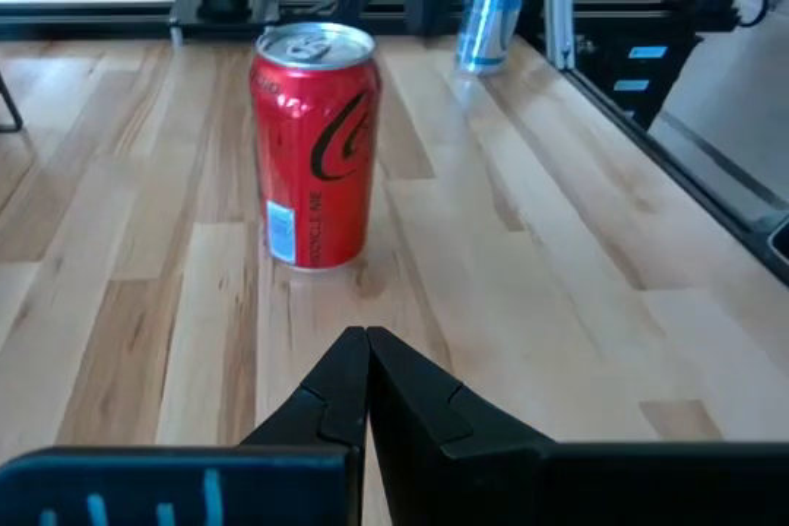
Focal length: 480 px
L/R offset to the red cola can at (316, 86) from the tips?
Left 14 mm.

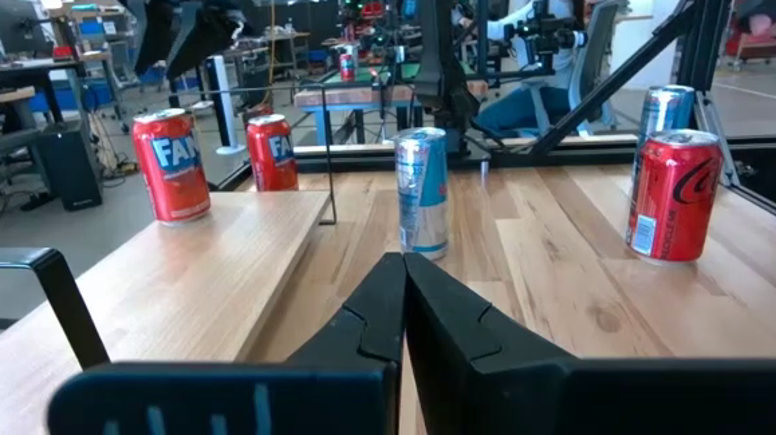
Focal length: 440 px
L/R offset to the wooden board at (181, 292) from the tips?
A: left 165 mm
B: right 165 mm
A

